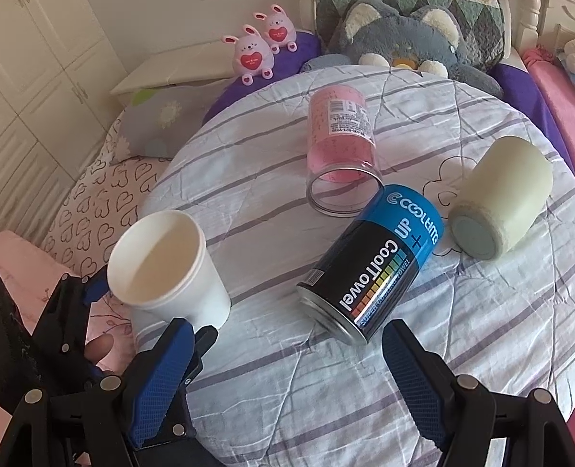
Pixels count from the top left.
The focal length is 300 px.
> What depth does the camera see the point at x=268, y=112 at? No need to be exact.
390 mm
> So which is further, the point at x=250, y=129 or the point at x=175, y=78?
the point at x=175, y=78
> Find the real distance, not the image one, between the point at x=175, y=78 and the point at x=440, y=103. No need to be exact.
1197 mm
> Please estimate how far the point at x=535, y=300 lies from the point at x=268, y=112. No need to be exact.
390 mm
